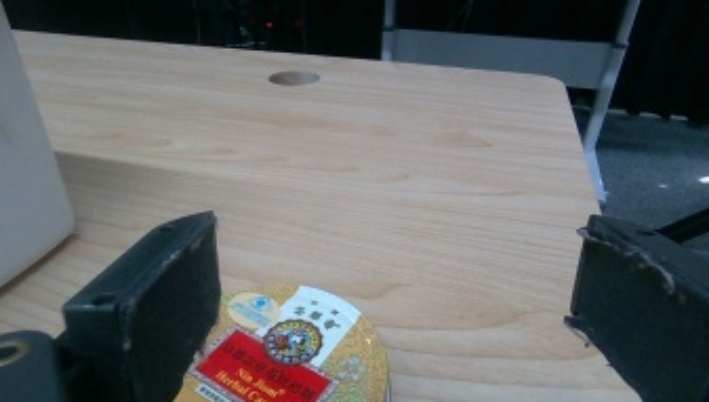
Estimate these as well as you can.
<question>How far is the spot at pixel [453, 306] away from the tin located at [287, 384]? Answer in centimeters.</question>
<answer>~8.5 cm</answer>
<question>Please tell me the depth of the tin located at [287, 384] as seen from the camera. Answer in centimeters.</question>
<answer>~12.7 cm</answer>
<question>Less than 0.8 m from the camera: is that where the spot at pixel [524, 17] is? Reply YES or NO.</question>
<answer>NO</answer>
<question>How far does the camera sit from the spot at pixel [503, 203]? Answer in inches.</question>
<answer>~10.1 in</answer>
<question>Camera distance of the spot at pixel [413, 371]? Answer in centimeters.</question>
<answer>~15.9 cm</answer>
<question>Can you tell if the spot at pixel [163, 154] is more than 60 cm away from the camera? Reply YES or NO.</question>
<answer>NO</answer>
